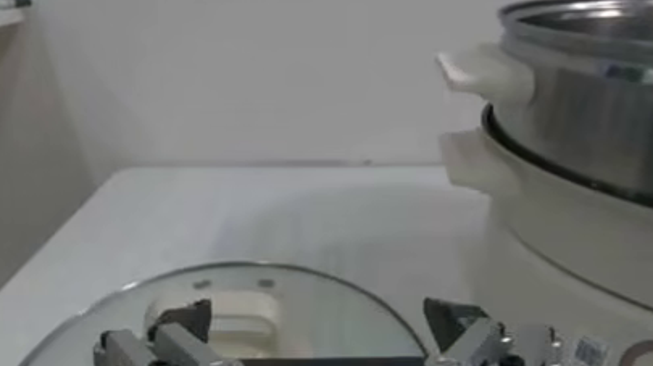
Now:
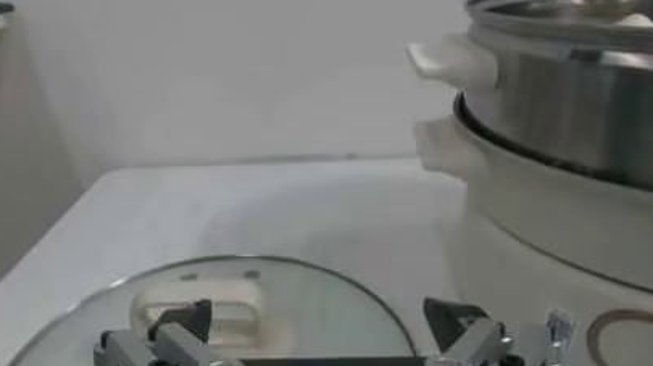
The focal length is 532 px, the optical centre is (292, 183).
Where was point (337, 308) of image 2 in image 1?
[353, 321]
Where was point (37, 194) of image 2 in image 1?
[49, 190]
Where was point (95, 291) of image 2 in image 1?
[107, 294]
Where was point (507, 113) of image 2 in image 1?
[541, 130]
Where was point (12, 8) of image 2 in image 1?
[29, 2]
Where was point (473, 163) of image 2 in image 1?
[503, 180]
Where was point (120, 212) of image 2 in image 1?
[132, 212]
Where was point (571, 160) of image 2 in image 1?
[609, 182]
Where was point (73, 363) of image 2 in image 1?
out of view
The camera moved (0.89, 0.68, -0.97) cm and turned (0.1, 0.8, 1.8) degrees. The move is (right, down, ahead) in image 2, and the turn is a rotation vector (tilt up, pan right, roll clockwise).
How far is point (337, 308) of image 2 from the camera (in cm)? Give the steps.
Match in image 1: (353, 321)
Lens distortion: small
With the camera's turn undone = (353, 321) rotated by (-0.1, -0.8, -1.8) degrees = (350, 320)
Disparity in x = 350 - 337 = 13 px
Pixels from centre = 350 - 292 = 58 px
Depth = (focal length * move right - pixels from centre * move ahead) / disparity = (532 * 0.89 - 58 * (-0.97)) / 13 = (473.48 - (-56.26)) / 13 = 529.74 / 13 = 40.7 cm
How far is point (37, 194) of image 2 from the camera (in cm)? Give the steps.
Match in image 1: (49, 190)
Lens distortion: small
With the camera's turn undone = (49, 190) rotated by (-0.1, -0.8, -1.8) degrees = (40, 199)
Disparity in y = 199 - 194 = 5 px, too small to triangulate
Depth ≈ 74.3 cm
